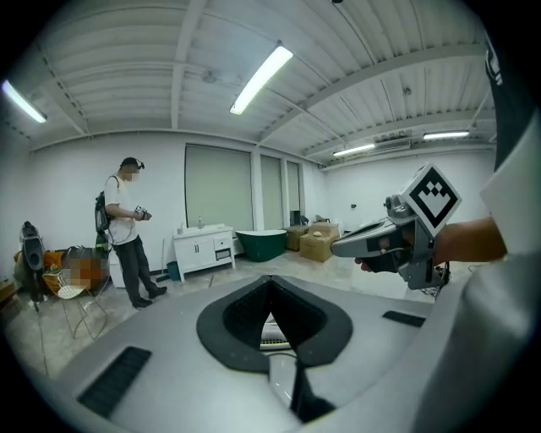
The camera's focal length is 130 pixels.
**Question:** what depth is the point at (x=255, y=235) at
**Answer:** roughly 2.36 m

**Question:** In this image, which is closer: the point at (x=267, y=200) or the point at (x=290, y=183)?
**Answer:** the point at (x=267, y=200)

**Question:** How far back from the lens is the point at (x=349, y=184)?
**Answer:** roughly 4.15 m

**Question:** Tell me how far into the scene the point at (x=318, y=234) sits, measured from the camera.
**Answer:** roughly 2.65 m

